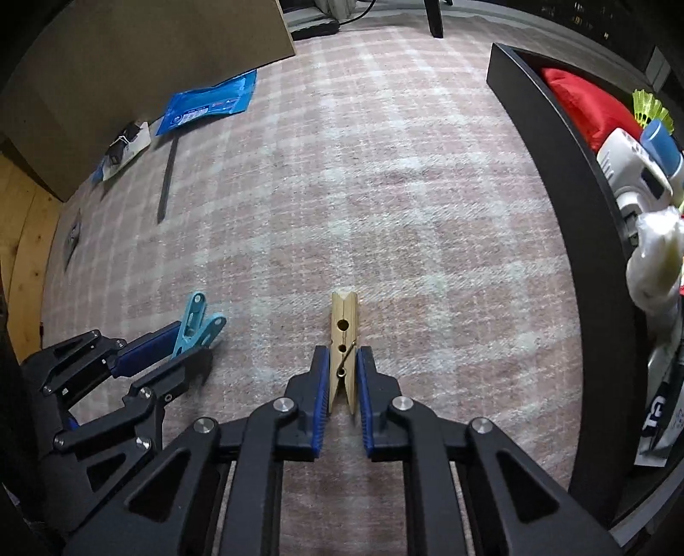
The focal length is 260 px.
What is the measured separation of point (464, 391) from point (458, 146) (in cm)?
15.1

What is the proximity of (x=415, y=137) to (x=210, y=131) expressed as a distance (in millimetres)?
186

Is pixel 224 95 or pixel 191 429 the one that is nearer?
pixel 191 429

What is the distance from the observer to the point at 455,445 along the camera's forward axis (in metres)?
0.06

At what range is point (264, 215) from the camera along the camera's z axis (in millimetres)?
159

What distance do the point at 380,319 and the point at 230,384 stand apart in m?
0.10

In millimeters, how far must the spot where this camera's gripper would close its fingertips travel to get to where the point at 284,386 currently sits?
37

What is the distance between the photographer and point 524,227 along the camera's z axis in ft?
0.41

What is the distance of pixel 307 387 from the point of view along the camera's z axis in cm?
8.9

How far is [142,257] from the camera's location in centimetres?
17.6

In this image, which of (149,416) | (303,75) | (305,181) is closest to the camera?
(149,416)

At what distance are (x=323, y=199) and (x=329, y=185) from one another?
11 mm

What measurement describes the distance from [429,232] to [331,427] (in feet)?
0.38

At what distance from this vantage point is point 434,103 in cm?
15.9

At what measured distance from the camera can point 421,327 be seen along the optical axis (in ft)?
0.41

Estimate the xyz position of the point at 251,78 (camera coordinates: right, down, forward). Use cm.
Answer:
(-9.6, -21.6, 20.1)

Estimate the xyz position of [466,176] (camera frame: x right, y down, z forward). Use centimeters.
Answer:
(7.7, -6.7, 14.1)

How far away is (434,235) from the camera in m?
0.14

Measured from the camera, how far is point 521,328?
0.12 meters

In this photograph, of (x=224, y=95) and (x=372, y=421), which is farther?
(x=224, y=95)

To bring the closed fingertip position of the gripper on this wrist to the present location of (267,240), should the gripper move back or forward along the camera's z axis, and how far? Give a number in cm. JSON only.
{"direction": "forward", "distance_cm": 2.5}

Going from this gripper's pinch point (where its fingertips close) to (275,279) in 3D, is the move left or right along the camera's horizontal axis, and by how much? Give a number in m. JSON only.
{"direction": "left", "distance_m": 0.039}

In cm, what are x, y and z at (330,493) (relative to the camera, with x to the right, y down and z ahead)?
(-0.7, 11.6, 11.1)

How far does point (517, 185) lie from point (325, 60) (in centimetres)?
22.2

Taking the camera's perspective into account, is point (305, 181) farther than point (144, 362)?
Yes

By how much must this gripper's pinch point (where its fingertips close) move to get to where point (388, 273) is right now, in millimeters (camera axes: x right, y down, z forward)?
(23, -42, 6)

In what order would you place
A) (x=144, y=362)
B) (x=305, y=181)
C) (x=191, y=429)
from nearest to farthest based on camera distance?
(x=191, y=429) < (x=144, y=362) < (x=305, y=181)
